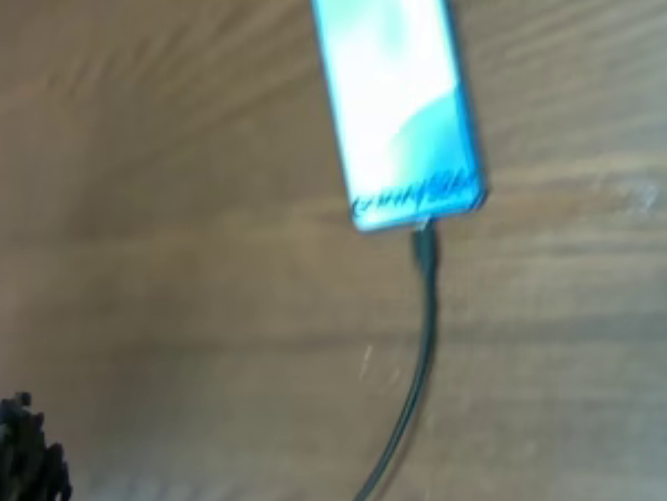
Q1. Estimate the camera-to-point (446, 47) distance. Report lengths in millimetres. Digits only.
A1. 332

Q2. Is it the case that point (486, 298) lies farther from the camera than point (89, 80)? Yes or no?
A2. no

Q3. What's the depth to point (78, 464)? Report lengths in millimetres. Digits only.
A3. 553

